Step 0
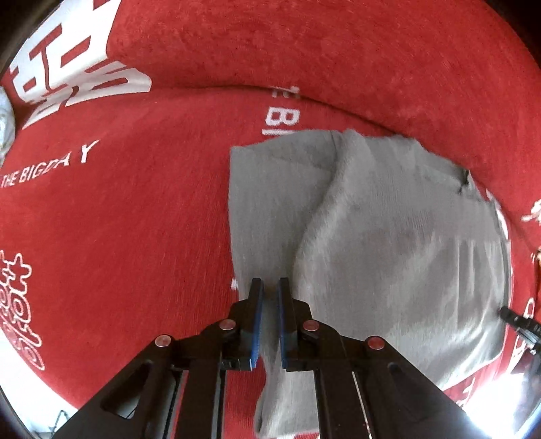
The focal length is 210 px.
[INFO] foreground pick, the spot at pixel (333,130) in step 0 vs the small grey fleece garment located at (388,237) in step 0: small grey fleece garment located at (388,237) in step 0
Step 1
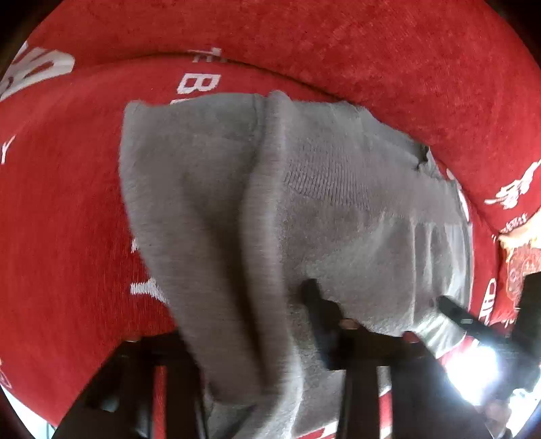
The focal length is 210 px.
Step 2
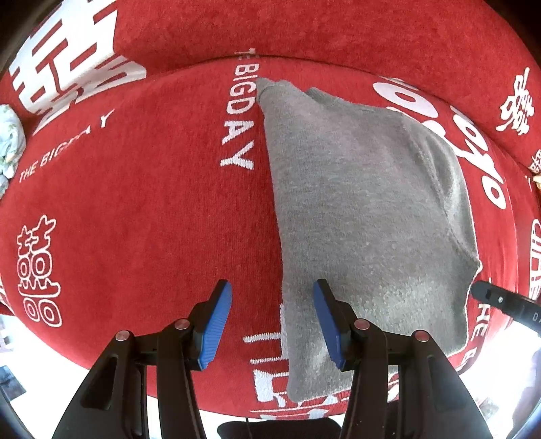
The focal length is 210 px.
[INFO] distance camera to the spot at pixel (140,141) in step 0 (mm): 178
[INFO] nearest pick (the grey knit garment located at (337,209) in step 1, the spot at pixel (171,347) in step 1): spot at pixel (171,347) in step 1
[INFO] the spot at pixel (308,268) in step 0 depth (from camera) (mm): 139
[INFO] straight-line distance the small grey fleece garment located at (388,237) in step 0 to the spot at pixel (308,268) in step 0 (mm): 77
